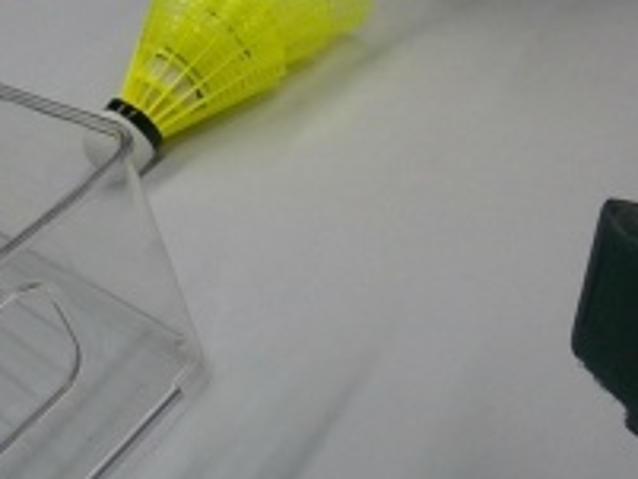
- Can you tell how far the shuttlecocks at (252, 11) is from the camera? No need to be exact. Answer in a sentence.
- It's roughly 27 cm from the lens.
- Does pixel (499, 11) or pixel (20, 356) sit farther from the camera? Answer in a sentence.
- I'd go with pixel (499, 11).
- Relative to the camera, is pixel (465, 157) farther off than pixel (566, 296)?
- yes
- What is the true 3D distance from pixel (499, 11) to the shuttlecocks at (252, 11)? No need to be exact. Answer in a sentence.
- It's about 12 cm.
